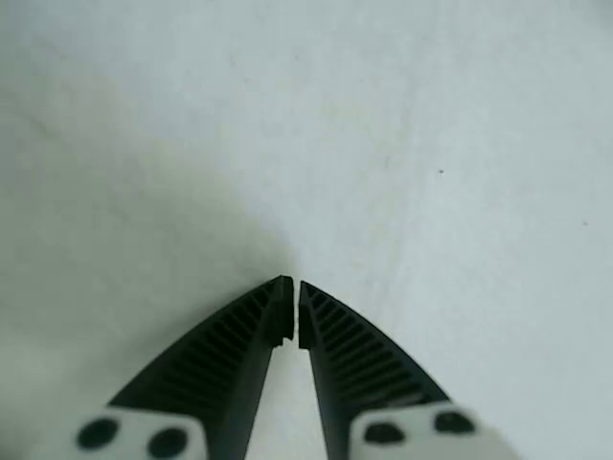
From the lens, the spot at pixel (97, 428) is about 7.4 centimetres away.
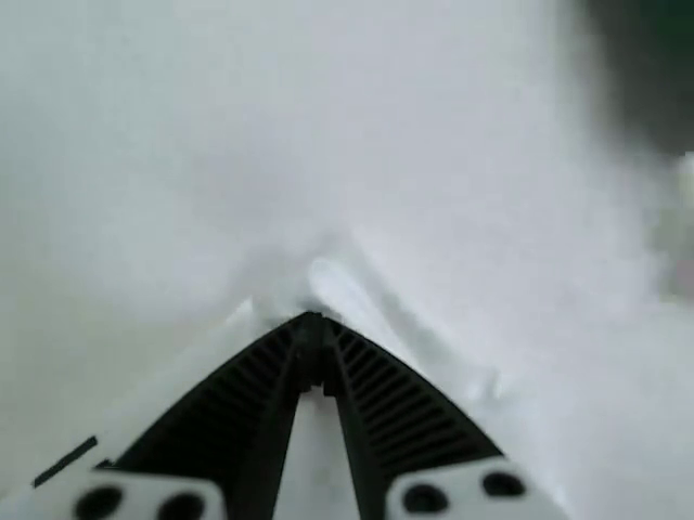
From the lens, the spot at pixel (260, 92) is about 15.6 centimetres away.
